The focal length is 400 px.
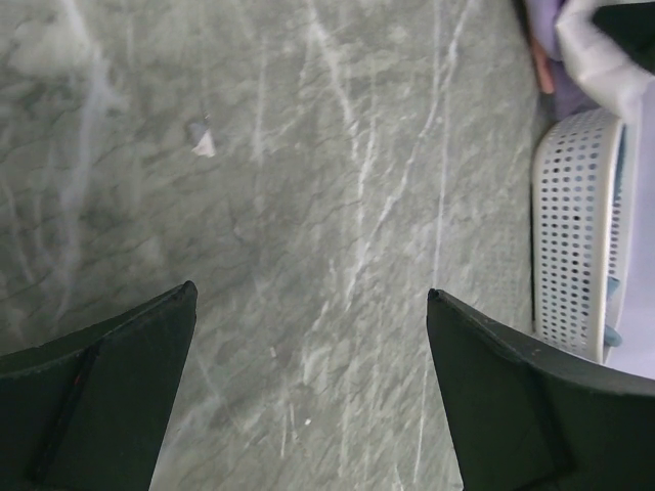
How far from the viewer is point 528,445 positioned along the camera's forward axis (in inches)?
2.90

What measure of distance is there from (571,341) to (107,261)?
1.891 feet

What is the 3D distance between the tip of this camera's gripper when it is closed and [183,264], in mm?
53

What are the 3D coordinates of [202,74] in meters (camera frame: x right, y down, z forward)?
(-0.049, -0.068, 0.156)

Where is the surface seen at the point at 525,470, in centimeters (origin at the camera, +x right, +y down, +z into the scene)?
(3.8, 4.2, 7.5)

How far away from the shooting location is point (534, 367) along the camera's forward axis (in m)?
0.08

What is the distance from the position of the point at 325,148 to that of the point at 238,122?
0.06 meters

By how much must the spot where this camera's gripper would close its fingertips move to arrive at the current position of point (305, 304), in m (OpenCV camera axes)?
(-0.005, 0.012, 0.065)

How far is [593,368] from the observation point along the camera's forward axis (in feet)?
0.26

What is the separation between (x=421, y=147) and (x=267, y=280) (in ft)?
0.53

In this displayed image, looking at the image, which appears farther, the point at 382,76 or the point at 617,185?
the point at 617,185

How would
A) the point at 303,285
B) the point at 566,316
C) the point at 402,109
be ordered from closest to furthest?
the point at 303,285
the point at 402,109
the point at 566,316

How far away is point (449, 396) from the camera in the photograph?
0.398 ft

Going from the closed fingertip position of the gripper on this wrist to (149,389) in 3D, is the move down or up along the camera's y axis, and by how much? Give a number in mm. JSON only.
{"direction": "down", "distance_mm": 22}

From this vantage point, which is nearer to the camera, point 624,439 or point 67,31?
point 624,439

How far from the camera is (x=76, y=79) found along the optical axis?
125mm

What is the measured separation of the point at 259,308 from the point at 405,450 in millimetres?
210

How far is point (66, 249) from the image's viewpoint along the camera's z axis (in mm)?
128

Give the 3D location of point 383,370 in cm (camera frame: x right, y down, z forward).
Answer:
(4.0, 8.6, 28.1)

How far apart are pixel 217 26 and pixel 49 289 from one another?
0.381 ft

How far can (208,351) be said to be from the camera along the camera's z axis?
0.17 meters

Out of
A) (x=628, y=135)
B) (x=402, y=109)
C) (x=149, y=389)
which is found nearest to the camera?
(x=149, y=389)

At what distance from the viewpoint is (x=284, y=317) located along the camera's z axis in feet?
0.67

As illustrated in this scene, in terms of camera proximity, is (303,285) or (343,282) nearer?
(303,285)

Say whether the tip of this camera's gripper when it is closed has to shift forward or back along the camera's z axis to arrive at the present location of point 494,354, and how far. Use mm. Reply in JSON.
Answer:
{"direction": "back", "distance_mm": 60}

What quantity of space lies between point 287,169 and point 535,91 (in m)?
0.41

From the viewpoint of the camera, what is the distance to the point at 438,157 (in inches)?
12.07
